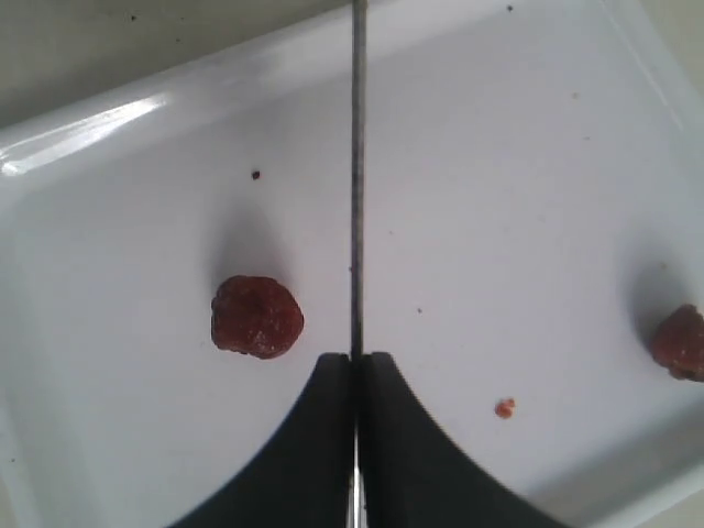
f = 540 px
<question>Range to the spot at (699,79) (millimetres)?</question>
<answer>206 millimetres</answer>
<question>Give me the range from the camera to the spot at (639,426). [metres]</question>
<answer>0.175 metres</answer>
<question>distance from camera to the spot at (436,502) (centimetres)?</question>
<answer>6.6 centimetres</answer>
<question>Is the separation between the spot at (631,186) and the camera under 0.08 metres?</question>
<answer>No</answer>
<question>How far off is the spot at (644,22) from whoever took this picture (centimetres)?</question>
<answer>19.9 centimetres</answer>
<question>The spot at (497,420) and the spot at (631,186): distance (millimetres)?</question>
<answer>95 millimetres</answer>
